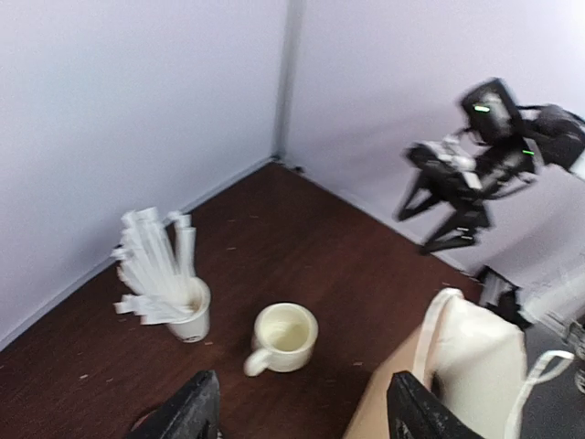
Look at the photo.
How much is the distance from the cup at pixel (285, 326) to the bag at pixel (476, 360)?
(A) 15 cm
(B) 32 cm
-> B
What's the cup at pixel (285, 326)'s width?
(A) 14 cm
(B) 10 cm
-> B
Depth check: which is nearer the camera, the white looped handle at pixel (257, 363) or the bag at pixel (476, 360)?
(A) the white looped handle
(B) the bag
-> B
Give me the depth of the cup at pixel (285, 326).
(A) 52 cm
(B) 12 cm
(C) 20 cm
(D) 32 cm
-> A
